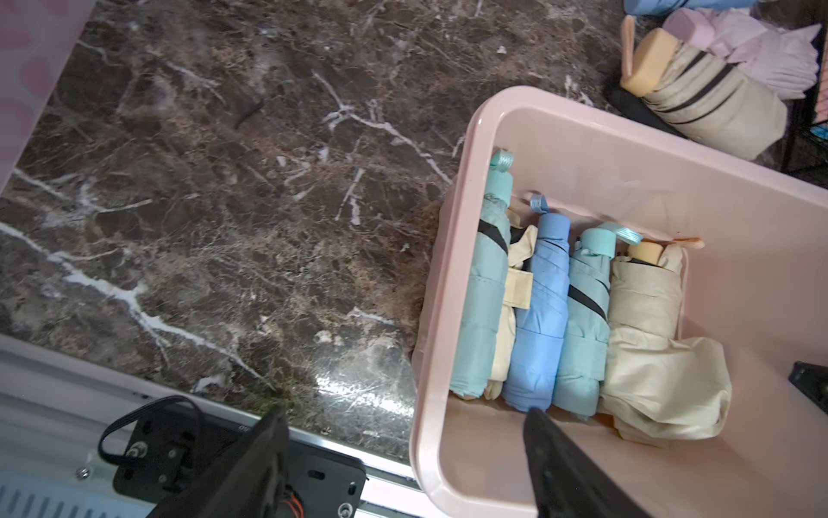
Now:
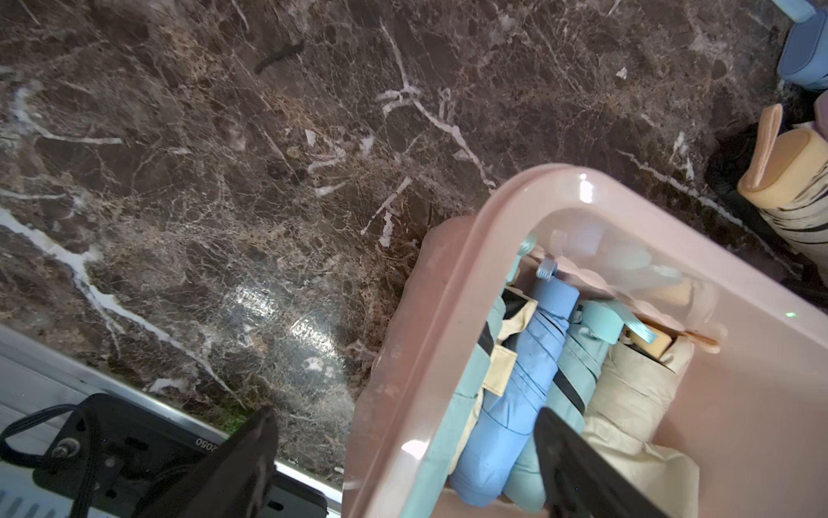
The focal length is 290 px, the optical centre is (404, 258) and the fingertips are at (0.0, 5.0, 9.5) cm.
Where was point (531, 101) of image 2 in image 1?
[438, 89]
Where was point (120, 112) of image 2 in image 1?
[149, 181]
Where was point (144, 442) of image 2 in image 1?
[197, 435]
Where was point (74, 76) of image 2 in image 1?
[116, 166]
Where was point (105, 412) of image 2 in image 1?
[163, 417]
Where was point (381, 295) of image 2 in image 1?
[364, 265]
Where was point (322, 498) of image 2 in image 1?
[358, 462]
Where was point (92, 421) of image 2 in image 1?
[155, 424]
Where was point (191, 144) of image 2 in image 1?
[199, 189]
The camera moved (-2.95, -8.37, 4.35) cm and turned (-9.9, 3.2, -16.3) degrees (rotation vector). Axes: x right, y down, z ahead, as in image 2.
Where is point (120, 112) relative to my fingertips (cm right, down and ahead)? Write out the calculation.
Match in image 1: (149, 181)
Lens distortion: small
Corrected for the turn = (149, 181) rotated by (9.9, -3.2, 16.3) degrees = (138, 35)
Disparity in y = 35 - 112 = -77 px
Pixels from centre = 35 - 258 = -223 px
Depth = (focal length * move down - pixels from centre * move ahead) / disparity = (290 * (-8.37) - (-223) * 4.35) / (-77) = (-2427.3 - (-970.05)) / (-77) = -1457.25 / (-77) = 18.9 cm
Right of the camera ~ -18.5 cm
Down from the camera ~ -9.0 cm
Offset = (right, down, depth) - fingertips = (-18.5, -9.0, 18.9) - (0.0, 5.0, 9.5) = (-18.5, -14.0, 9.4) cm
Would closing now pinch that exact spot? no
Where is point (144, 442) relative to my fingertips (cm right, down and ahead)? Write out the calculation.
Match in image 1: (197, 435)
Lens distortion: small
Corrected for the turn = (197, 435) rotated by (9.9, -3.2, 16.3) degrees = (153, 316)
Disparity in y = 316 - 442 = -126 px
Pixels from centre = 316 - 258 = 58 px
Depth = (focal length * move down - pixels from centre * move ahead) / disparity = (290 * (-8.37) - 58 * 4.35) / (-126) = (-2427.3 - 252.3) / (-126) = -2679.6 / (-126) = 21.3 cm
Right of the camera ~ -19.2 cm
Down from the camera ~ 12.7 cm
Offset = (right, down, depth) - fingertips = (-19.2, 12.7, 21.3) - (0.0, 5.0, 9.5) = (-19.2, 7.7, 11.8) cm
Would closing now pinch that exact spot? no
